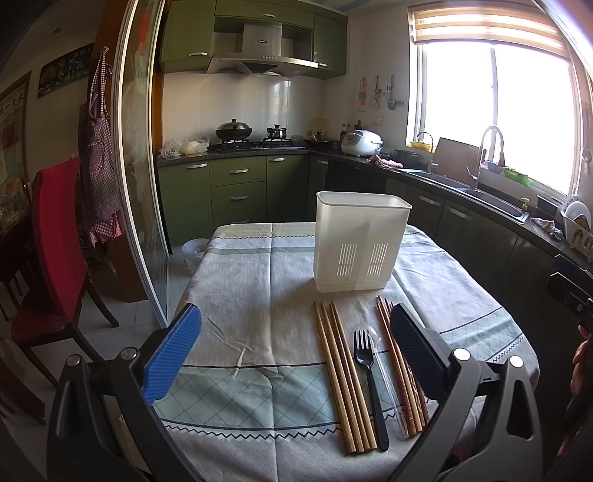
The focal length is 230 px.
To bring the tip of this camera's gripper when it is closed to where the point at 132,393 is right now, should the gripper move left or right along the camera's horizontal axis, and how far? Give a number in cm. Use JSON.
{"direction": "left", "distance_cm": 4.9}

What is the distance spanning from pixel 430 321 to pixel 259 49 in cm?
221.0

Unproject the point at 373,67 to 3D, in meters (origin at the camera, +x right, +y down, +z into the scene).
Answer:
(0.732, -1.639, 1.573)

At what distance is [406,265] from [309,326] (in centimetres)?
27.3

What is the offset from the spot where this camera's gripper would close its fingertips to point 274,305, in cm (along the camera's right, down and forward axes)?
(-3.2, 6.3, 21.8)

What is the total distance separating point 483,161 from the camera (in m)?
1.011

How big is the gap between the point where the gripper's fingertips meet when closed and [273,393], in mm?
160

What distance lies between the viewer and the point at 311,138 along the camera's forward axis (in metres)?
1.953

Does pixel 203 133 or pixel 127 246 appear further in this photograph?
pixel 203 133

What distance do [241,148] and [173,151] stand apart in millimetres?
578

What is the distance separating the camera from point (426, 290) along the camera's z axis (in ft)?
1.244

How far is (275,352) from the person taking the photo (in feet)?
0.882

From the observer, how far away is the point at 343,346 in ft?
0.906

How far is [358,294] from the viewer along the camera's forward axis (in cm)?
37.4

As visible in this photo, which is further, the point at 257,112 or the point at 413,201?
the point at 257,112

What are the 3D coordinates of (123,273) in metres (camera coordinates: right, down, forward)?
(-1.050, 0.187, 1.107)

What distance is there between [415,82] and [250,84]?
1.543 m

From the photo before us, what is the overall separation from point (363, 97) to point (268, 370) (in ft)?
7.591

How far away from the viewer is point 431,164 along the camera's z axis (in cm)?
130.8

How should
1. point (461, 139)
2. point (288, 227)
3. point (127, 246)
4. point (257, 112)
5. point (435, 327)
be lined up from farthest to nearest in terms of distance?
point (257, 112), point (461, 139), point (127, 246), point (288, 227), point (435, 327)

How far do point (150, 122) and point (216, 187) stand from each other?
2.437ft

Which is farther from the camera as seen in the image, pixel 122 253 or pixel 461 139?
pixel 461 139

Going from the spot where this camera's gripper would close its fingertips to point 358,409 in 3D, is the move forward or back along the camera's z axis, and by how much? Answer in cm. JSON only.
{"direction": "forward", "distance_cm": 6.3}

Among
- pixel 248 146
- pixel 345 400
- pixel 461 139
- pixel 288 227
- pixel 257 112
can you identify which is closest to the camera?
pixel 345 400

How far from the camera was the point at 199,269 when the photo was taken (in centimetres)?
41.9

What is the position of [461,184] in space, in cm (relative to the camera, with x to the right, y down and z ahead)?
(101.9, -35.6, 109.2)

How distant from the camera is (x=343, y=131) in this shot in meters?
2.013
